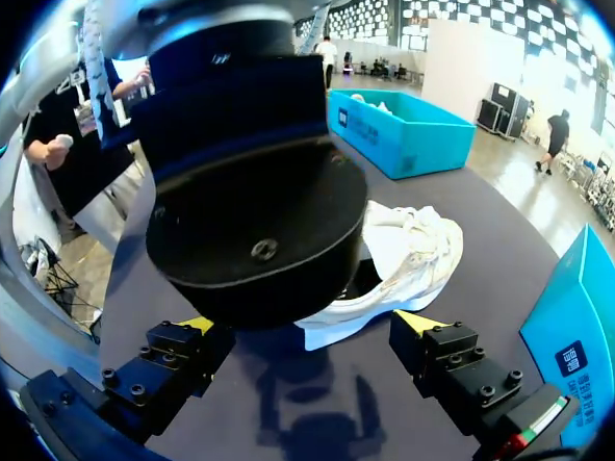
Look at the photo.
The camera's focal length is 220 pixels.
[INFO] the shoe at x=413, y=253 / the spot at x=159, y=301 distance: 35 cm.
[INFO] the spot at x=447, y=160 camera range: 47 cm.
[INFO] nearer the camera, the spot at x=346, y=68 or the shoe at x=413, y=253: The shoe at x=413, y=253.
[INFO] point-to-point distance the spot at x=356, y=323–the spot at x=447, y=160: 50 cm.
[INFO] camera depth of the spot at x=356, y=323: 23 cm.
[INFO] the spot at x=293, y=370 to the spot at x=346, y=68 straight line: 670 cm.
